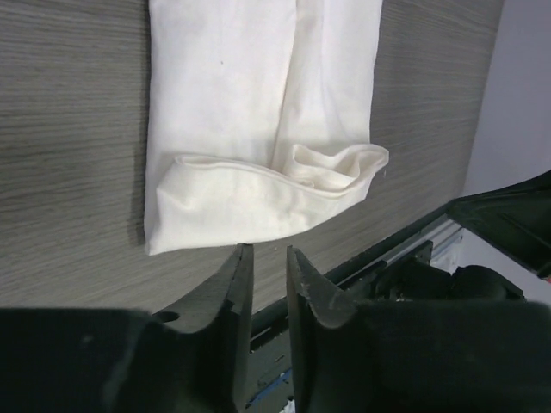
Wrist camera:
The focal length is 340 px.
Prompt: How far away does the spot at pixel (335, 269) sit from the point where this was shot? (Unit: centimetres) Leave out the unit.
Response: 41.6

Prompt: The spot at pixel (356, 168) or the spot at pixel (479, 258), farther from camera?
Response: spot at pixel (479, 258)

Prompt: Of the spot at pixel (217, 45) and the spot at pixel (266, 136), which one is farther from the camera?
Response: spot at pixel (266, 136)

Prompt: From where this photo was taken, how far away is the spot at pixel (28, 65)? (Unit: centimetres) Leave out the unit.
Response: 15.0

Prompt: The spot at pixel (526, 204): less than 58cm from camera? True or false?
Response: True.

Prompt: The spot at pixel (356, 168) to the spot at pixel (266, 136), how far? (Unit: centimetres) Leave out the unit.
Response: 8.5

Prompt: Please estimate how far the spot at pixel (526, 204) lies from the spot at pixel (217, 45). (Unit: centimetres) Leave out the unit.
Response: 24.8

